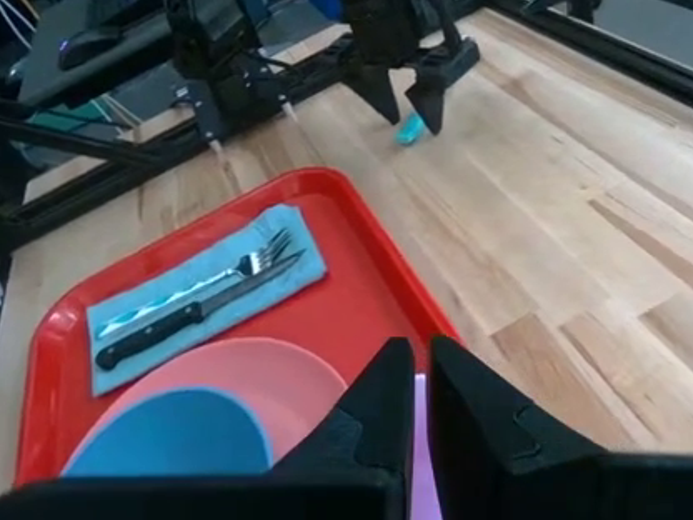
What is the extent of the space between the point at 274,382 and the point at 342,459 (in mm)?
371

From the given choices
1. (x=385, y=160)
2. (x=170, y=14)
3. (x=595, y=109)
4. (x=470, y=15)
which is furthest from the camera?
(x=470, y=15)

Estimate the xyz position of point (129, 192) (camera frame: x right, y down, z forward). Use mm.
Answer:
(-290, -90, 731)

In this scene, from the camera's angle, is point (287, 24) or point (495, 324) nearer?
point (495, 324)

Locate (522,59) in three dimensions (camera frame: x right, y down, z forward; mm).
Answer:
(205, -234, 625)

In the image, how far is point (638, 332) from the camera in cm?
35.6

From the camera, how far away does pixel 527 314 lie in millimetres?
396

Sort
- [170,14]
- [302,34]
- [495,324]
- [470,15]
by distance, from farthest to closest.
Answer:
[302,34] > [470,15] > [170,14] > [495,324]

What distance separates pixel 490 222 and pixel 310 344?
0.613ft

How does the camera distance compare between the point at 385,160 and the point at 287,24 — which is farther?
the point at 287,24

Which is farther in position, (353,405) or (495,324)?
(495,324)

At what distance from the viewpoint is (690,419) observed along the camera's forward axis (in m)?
0.31

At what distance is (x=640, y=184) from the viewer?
1.441 ft

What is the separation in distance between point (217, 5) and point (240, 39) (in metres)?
0.06

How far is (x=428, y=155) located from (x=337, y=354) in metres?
0.24

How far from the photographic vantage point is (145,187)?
72.2 centimetres

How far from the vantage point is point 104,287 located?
57.9 centimetres

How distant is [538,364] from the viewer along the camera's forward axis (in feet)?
1.21

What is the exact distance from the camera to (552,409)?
0.34m

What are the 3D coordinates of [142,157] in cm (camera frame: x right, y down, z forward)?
(-26.6, -13.4, 71.5)

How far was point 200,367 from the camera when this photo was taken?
1.464 feet

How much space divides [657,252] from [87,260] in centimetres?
59.6

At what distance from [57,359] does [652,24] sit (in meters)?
2.38
